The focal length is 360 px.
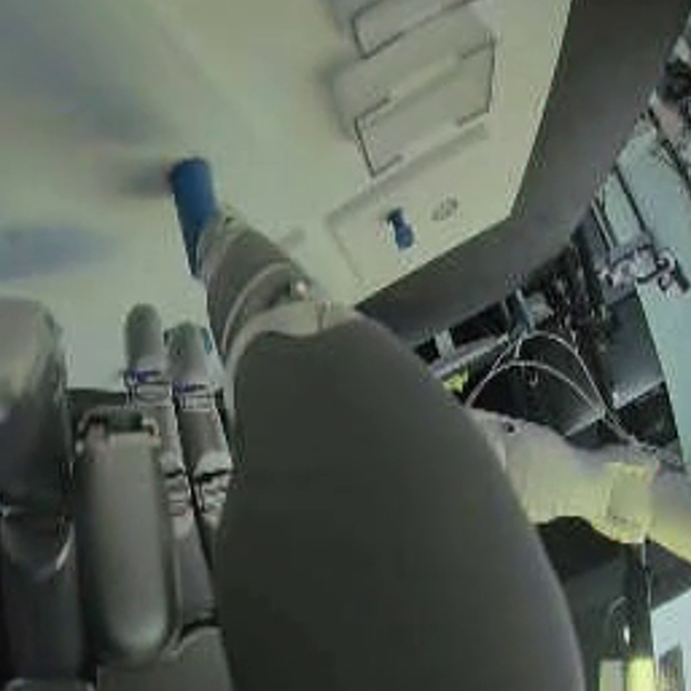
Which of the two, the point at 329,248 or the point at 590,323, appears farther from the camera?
the point at 590,323

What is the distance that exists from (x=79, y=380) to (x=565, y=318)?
2.611 feet

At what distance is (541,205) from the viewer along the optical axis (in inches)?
15.03

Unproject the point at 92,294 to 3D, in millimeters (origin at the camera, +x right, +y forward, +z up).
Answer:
(-139, 170, 27)

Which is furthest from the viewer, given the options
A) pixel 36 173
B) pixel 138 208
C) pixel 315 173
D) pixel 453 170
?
pixel 453 170

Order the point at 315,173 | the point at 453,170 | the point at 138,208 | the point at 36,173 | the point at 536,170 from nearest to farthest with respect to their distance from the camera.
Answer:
the point at 36,173 < the point at 138,208 < the point at 315,173 < the point at 453,170 < the point at 536,170

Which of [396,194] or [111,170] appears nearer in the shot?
[111,170]

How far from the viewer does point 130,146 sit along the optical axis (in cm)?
11.7

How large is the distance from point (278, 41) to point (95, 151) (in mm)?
75

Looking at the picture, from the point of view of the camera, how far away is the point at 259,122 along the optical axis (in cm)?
14.4

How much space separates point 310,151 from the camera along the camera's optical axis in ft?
0.569

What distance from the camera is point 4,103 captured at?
0.072 meters

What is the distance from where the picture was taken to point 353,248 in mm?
268

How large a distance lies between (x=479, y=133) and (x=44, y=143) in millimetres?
231

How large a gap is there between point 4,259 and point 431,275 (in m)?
0.399

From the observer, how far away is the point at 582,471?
0.450 m

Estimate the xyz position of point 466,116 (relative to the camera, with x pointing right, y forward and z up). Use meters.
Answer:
(0.062, 0.167, 0.091)

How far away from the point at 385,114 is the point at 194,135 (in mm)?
79

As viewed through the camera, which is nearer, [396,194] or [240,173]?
[240,173]

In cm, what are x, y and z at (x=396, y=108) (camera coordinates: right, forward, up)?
(2.4, 14.7, 8.2)

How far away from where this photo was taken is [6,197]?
0.313 feet

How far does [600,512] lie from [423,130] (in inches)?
20.67

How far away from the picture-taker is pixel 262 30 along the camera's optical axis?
0.110 meters
